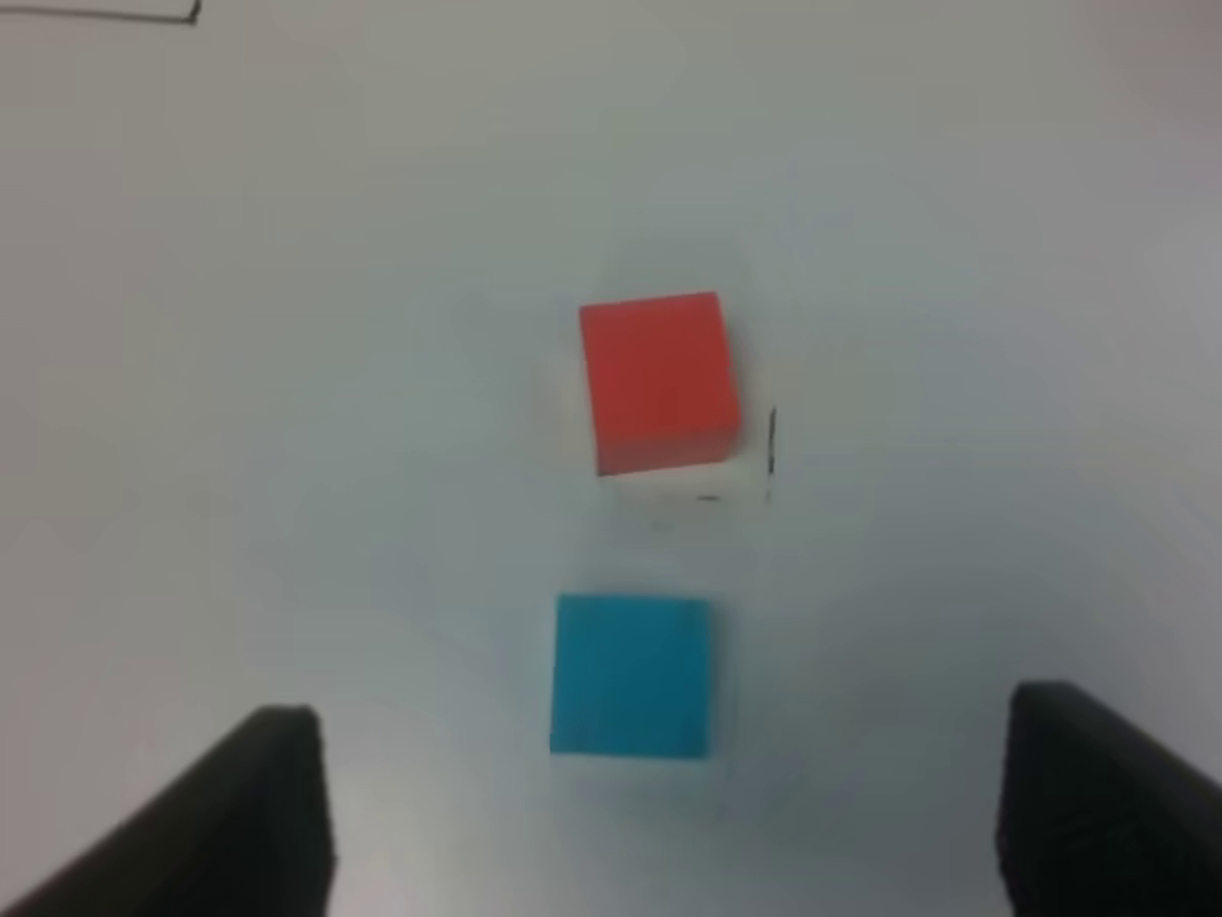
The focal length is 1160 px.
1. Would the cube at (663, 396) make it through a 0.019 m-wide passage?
No
